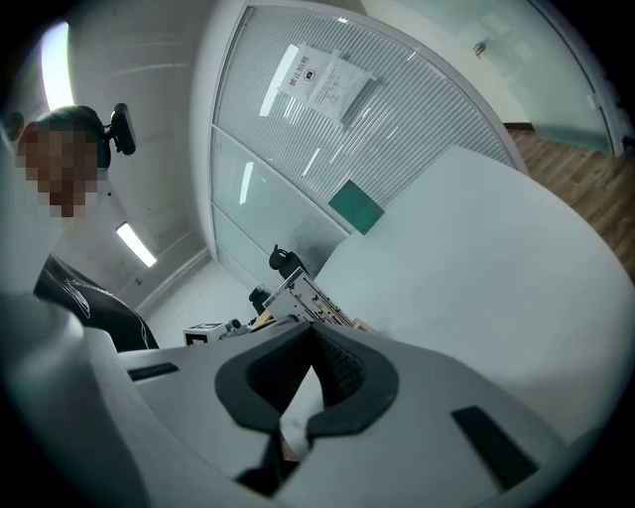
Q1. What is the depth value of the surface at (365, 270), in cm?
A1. Around 47 cm.

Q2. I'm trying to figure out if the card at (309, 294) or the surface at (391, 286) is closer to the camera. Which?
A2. I'd say the card at (309, 294).

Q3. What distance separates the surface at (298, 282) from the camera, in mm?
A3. Around 228 mm.

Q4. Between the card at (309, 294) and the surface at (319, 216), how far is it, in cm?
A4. approx 103 cm

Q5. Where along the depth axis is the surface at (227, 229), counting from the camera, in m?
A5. It's about 2.19 m away.

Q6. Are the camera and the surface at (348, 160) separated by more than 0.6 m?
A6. Yes.

